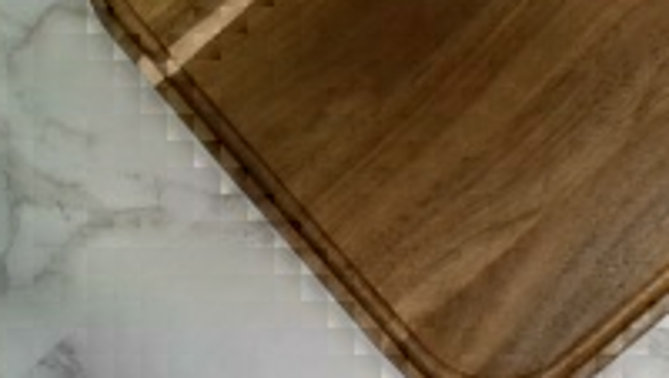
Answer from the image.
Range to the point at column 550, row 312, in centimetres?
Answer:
43.8 cm
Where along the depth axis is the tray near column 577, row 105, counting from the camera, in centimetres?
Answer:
43.5 cm
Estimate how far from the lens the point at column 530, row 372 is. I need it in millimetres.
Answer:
441 mm
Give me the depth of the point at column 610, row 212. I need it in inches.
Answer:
17.0 in
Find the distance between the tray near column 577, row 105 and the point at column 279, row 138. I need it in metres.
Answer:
0.133 m
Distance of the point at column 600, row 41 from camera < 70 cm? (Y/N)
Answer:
Y
